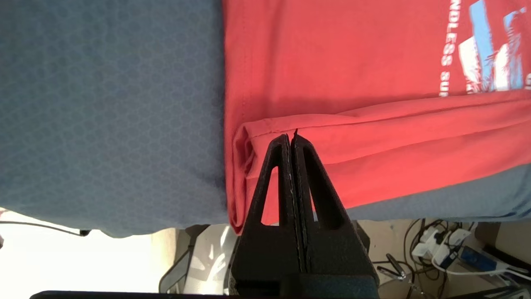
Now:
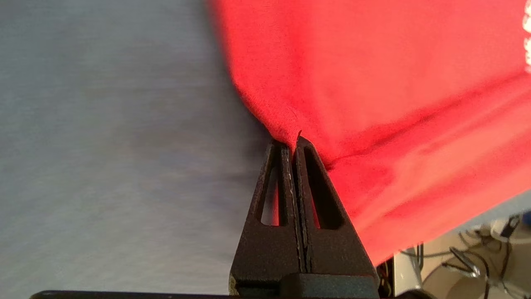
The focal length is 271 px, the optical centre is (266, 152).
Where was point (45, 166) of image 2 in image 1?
[83, 67]
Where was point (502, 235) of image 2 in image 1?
[441, 266]
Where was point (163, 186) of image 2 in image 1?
[161, 103]
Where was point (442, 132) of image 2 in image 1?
[368, 117]
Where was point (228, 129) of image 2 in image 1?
[215, 74]
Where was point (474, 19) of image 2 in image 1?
[403, 44]
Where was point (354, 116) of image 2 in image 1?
[306, 90]
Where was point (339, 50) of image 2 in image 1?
[303, 39]
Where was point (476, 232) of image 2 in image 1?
[419, 258]
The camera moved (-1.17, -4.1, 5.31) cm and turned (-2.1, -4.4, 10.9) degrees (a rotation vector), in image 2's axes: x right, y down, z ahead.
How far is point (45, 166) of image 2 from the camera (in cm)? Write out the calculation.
In image 1: (83, 67)
Lens distortion: small
With the camera's turn undone = (83, 67) rotated by (2.1, 4.4, -10.9) degrees = (97, 93)
Shift in y = 93 - 166 = -73 px
Pixels from centre = 93 - 152 = -59 px
Depth = (focal length * move down - pixels from centre * move ahead) / shift = (271 * (-4.1) - (-59) * 5.31) / (-73) = (-1111.1 - (-313.29)) / (-73) = -797.81 / (-73) = 10.9 cm
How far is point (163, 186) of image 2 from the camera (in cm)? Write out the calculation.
In image 1: (161, 103)
Lens distortion: small
With the camera's turn undone = (161, 103) rotated by (2.1, 4.4, -10.9) degrees = (176, 113)
Shift in y = 113 - 186 = -73 px
Pixels from centre = 113 - 152 = -39 px
Depth = (focal length * move down - pixels from centre * move ahead) / shift = (271 * (-4.1) - (-39) * 5.31) / (-73) = (-1111.1 - (-207.09)) / (-73) = -904.01 / (-73) = 12.4 cm
